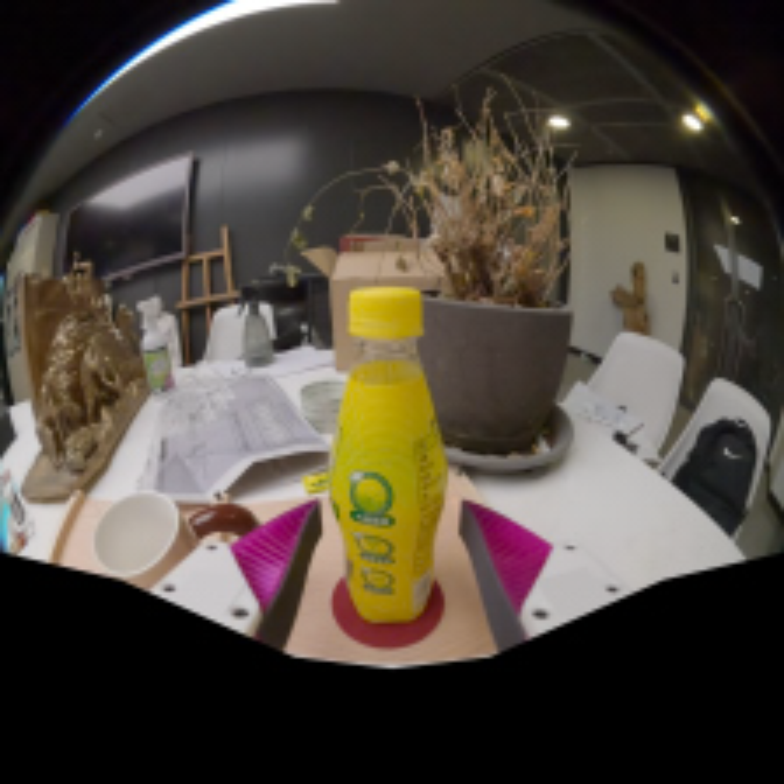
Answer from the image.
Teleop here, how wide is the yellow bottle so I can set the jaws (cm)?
approximately 4.7 centimetres

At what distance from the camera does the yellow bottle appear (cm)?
approximately 12.0 centimetres

